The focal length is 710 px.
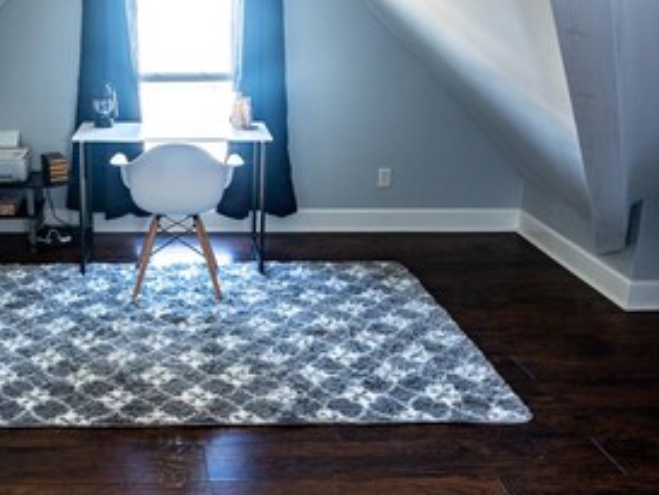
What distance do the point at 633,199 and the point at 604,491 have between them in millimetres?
1143

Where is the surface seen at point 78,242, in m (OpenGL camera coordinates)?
(-1.51, 0.02, -4.14)

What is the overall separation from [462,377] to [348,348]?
0.44 meters

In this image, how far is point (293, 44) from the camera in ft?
13.8

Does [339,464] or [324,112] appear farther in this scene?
[324,112]

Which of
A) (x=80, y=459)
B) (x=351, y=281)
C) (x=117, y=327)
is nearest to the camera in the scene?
(x=80, y=459)

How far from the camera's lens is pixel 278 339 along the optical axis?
311 centimetres

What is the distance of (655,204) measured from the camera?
3.47m

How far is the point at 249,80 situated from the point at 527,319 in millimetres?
1957

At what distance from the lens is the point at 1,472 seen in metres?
2.14

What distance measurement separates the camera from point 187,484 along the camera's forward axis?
2.19 m

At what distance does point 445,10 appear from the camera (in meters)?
2.70

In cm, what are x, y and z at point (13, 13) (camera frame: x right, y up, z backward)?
(-186, 137, -382)

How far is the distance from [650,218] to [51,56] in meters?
3.22

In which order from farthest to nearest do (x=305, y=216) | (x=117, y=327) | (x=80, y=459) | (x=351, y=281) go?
(x=305, y=216), (x=351, y=281), (x=117, y=327), (x=80, y=459)

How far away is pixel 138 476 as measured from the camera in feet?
7.21

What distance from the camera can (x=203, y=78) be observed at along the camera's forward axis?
422 cm

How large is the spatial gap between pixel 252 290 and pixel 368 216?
4.11ft

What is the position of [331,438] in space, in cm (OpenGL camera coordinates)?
(-1, -61, -249)

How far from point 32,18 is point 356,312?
2.50m

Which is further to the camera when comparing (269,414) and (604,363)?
(604,363)

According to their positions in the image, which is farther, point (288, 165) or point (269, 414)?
point (288, 165)

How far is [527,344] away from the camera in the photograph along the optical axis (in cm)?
326
